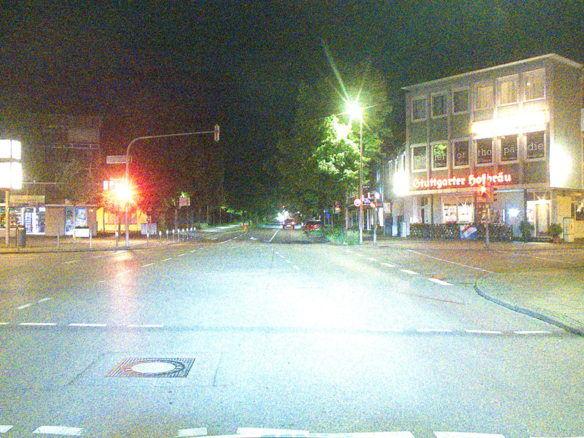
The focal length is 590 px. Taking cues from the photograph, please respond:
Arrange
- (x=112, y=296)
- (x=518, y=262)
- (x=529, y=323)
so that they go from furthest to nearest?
(x=518, y=262)
(x=112, y=296)
(x=529, y=323)

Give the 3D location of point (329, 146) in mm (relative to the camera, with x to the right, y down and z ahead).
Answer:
(2495, -4577, 39292)

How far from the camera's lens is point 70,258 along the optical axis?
2348cm

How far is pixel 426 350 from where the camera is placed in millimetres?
7064

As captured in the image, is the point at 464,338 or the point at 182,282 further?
the point at 182,282

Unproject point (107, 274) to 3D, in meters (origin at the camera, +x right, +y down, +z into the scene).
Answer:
(-5.00, 1.44, 15.90)

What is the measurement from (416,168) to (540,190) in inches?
320

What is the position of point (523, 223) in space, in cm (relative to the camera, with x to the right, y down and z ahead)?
(1445, 29, 3727)

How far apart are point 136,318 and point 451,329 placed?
185 inches

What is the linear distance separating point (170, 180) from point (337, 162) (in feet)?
79.8

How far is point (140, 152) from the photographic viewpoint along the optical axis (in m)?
59.6

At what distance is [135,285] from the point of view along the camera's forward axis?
13.3m

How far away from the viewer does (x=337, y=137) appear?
38.5 meters

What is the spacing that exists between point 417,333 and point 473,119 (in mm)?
31517

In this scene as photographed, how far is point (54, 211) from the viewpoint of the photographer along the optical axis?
5162cm

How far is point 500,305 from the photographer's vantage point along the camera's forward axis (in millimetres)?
10987

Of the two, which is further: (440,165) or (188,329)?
(440,165)

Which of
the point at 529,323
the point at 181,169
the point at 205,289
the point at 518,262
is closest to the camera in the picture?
the point at 529,323

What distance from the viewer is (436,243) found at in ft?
115

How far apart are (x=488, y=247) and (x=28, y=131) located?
129 ft

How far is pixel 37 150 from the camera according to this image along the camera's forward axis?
43.2 meters

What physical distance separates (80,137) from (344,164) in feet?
83.5

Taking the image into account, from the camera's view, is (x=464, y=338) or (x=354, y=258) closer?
(x=464, y=338)
